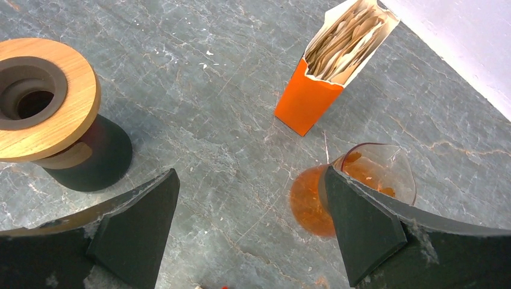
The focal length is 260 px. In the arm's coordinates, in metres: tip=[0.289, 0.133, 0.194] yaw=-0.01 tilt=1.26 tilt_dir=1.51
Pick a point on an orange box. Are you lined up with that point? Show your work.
Orange box: at (311, 93)
Going straight down, the gripper lands at: (227, 213)
Gap right in the picture ~ 0.077 m
Gap up in the picture ~ 0.115 m
Picture right, in the arm's axes = (cos(yaw), sin(yaw)) = (cos(-0.01), sin(-0.01)) = (1.000, -0.010)
Picture up, in the arm's axes = (-sin(yaw), cos(yaw)) = (0.010, 1.000)
Move = gap right * picture right + gap up * picture up = 0.077 * (1.000, -0.010) + 0.115 * (0.010, 1.000) = (0.078, 0.114) m
Target = tip + move = (0.289, 0.133) + (0.078, 0.114) = (0.367, 0.247) m
Distance to move = sqrt(0.078**2 + 0.114**2) = 0.138 m
Lined up (within 0.02 m)? 0.138 >= 0.02, so no
